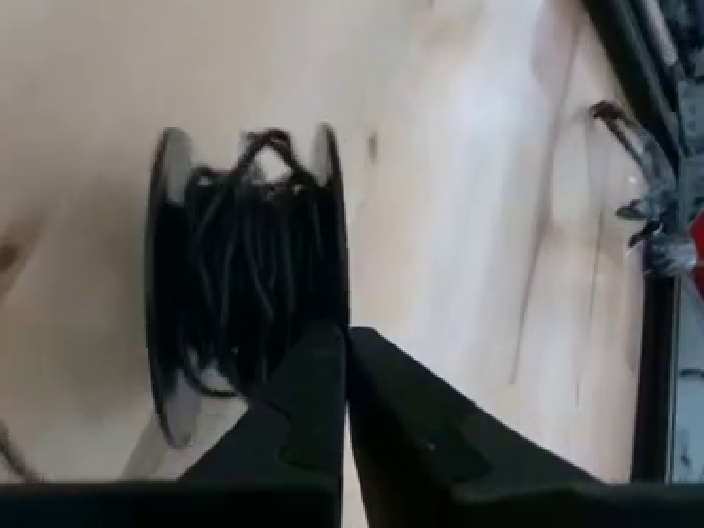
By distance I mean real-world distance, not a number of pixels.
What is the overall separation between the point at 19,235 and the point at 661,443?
0.431 metres

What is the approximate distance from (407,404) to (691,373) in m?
3.895

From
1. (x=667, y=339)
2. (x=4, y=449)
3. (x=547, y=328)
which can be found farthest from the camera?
(x=667, y=339)

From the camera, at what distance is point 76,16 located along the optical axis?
0.461 ft

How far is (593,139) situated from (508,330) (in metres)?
0.196

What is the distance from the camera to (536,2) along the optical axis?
1.242 ft

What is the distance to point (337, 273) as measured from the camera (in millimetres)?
127

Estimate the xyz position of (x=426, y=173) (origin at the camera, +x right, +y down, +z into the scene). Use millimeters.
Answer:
(30, -38, 261)

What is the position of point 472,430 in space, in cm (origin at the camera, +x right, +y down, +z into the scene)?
(1.3, 1.8, 7.0)

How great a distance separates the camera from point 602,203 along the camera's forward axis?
0.434 metres

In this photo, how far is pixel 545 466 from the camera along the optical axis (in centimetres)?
6.4

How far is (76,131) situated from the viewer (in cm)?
13.8

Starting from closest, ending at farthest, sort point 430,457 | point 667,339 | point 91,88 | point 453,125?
1. point 430,457
2. point 91,88
3. point 453,125
4. point 667,339

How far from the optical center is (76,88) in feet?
0.457

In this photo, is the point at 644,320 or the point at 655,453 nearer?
the point at 655,453

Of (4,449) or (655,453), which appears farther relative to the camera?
(655,453)

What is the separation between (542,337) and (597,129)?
0.182 metres

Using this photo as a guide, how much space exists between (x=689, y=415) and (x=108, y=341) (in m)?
3.764

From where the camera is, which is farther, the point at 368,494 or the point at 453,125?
the point at 453,125

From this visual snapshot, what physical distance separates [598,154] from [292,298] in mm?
370

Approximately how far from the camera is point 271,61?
0.192 meters

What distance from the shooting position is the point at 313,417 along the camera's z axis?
0.071 m

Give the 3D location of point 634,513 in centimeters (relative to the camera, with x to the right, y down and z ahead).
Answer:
(1.6, 1.4, 3.8)
